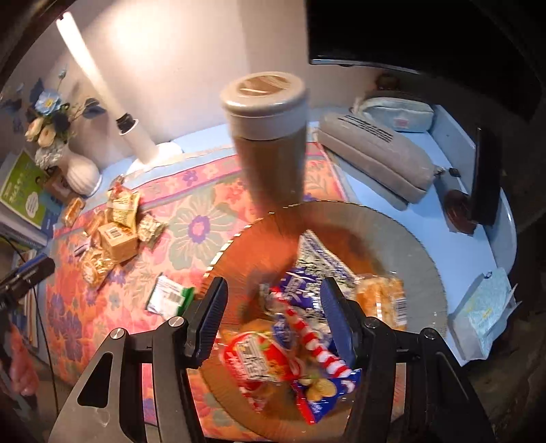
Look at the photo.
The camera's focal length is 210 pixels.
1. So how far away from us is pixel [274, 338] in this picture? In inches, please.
6.0 in
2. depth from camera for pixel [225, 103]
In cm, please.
13.0 cm
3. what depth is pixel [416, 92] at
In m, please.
0.337 m
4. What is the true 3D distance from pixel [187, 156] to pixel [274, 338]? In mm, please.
364 mm
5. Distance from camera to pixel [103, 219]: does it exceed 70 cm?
No
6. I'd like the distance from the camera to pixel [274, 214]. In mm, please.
226 mm
